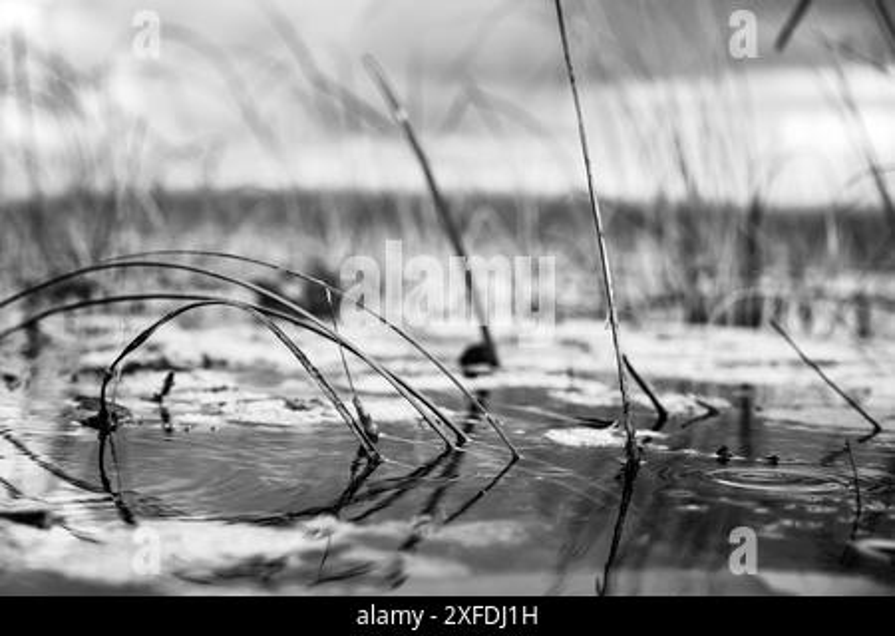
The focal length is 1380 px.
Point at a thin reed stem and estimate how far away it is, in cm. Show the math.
Location: (436, 195)
Opposite edges: (372, 56), (496, 362)
Apparent size = √((496 − 372)² + (362 − 56)²) = 330 px
Physical size ≈ 42.0 cm
Distance = focal length × physical size ÷ apparent size = 1380 × 42.0 ÷ 330 = 175.6 cm
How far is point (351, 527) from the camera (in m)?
1.168
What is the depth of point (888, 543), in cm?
115.9
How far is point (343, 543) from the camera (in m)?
1.134
